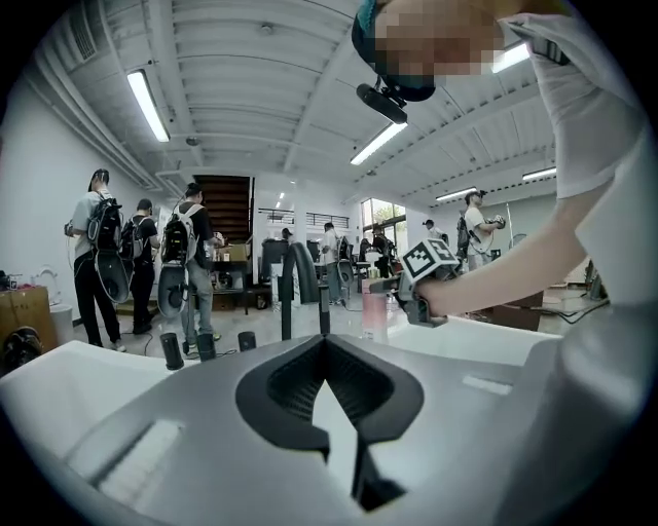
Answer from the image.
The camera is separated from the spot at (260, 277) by 3.17 m.
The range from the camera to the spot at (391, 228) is 4.89 m.
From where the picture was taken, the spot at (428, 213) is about 4.78 m away.
